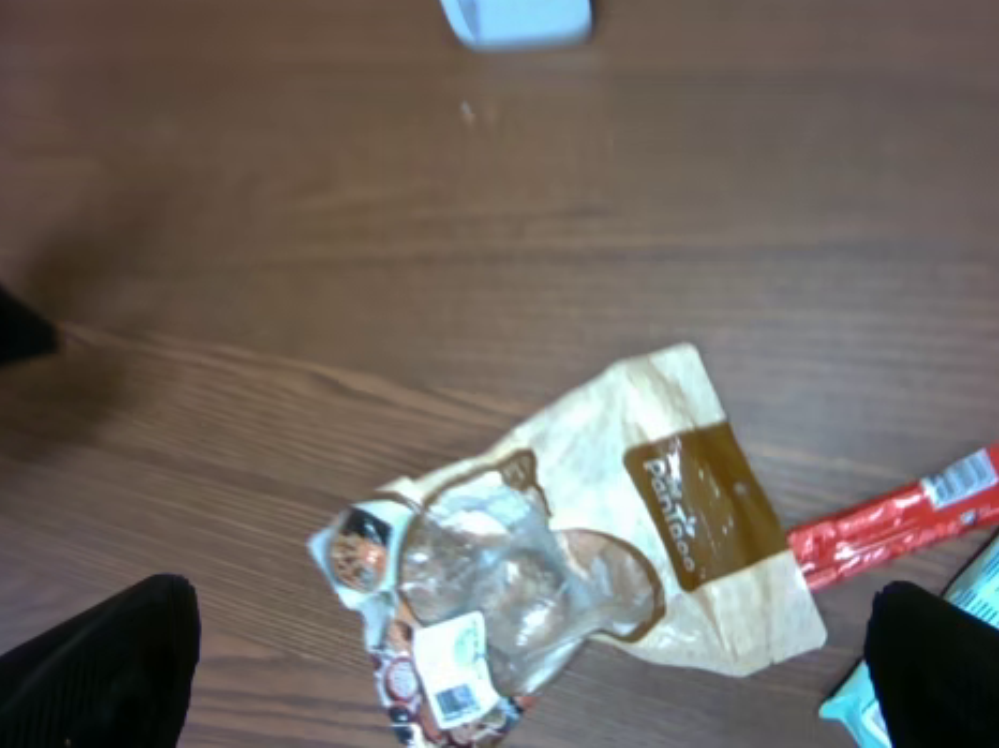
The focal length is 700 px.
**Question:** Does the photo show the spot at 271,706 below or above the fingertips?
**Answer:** below

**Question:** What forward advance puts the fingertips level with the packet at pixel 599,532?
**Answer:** 7.8 inches

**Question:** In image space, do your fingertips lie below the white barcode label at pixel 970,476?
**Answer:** yes

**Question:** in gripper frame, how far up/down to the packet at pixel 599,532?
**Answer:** down: 5.6 inches

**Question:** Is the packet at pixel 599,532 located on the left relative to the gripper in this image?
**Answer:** no

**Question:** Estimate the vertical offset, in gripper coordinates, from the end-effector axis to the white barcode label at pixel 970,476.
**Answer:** down: 4.4 inches

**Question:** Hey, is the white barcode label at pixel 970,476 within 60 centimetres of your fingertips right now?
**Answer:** yes

